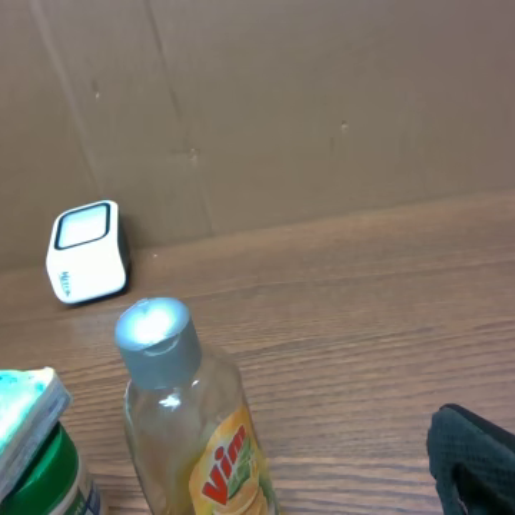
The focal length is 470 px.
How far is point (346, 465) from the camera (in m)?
0.285
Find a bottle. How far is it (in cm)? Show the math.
Location: (190, 434)
Edges: (127, 432), (243, 396)
Size in the image = sqrt((243 - 127)**2 + (432 - 396)**2) = 121 px
True size ~ 5.1 cm
Distance from the camera = focal length * true size / size in the image = 470 * 5.1 / 121 = 19.8 cm
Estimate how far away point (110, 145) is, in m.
0.626
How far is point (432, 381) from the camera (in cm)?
32.6
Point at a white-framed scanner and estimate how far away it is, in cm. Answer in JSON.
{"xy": [89, 248], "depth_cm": 55.1}
